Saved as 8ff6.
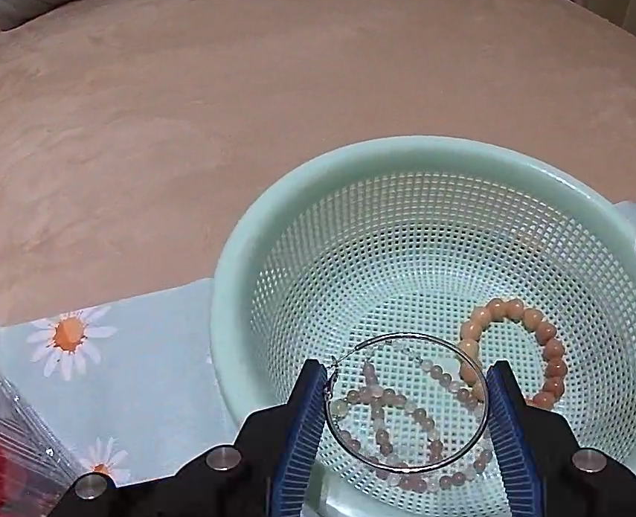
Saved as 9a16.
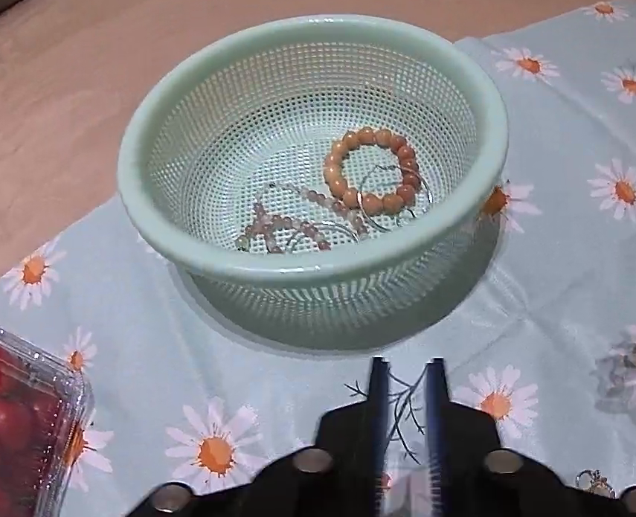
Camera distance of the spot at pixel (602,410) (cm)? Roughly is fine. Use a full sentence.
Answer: The scene depth at the spot at pixel (602,410) is 19 cm.
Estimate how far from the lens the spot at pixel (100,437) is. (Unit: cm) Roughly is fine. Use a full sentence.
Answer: Looking through the camera, the spot at pixel (100,437) is about 23 cm away.
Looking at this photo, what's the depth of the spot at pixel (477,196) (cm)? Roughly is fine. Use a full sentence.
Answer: Relative to the camera, the spot at pixel (477,196) sits at a depth of 19 cm.
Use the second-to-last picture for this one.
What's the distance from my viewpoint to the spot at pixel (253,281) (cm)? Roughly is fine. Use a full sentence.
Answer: The spot at pixel (253,281) is at a depth of 19 cm.
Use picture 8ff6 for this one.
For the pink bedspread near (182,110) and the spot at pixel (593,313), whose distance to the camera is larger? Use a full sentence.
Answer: As for the pink bedspread near (182,110) and the spot at pixel (593,313), the farther away is the pink bedspread near (182,110).
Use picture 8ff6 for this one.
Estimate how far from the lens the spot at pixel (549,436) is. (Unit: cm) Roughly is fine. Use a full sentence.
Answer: Measured from the camera, the spot at pixel (549,436) is 8 cm away.
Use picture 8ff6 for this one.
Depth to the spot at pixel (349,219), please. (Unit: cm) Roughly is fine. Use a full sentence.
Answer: In camera coordinates, the spot at pixel (349,219) has a depth of 25 cm.
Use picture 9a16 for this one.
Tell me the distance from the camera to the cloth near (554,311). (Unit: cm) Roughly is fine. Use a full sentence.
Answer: Relative to the camera, the cloth near (554,311) sits at a depth of 23 cm.
